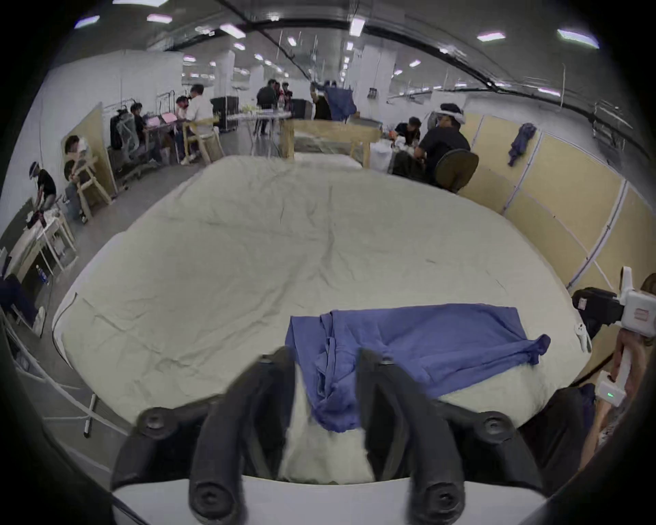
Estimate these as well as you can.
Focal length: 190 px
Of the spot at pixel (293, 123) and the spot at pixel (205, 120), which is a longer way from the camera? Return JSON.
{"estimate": "spot at pixel (205, 120)"}

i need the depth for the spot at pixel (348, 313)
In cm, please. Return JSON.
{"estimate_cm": 29.4}

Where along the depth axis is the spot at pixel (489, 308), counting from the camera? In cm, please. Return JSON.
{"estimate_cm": 34.6}

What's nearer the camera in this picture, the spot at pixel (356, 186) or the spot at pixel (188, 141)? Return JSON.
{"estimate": "spot at pixel (356, 186)"}

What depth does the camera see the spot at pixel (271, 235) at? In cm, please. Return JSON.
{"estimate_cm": 44.2}

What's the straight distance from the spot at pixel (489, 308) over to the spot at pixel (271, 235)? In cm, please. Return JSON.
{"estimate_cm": 55.0}

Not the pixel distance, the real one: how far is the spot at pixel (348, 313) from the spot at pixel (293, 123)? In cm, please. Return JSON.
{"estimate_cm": 98.5}

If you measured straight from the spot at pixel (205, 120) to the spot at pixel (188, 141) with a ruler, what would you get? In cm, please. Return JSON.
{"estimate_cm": 41.6}

